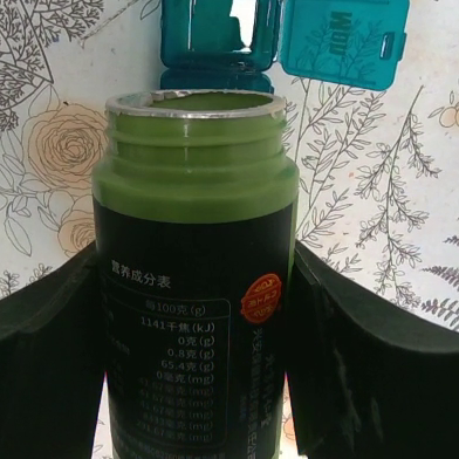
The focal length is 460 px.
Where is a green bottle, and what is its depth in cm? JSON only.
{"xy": [194, 180], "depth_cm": 9.0}
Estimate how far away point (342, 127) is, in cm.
19.1
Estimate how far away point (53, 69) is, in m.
0.174
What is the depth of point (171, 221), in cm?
9.0
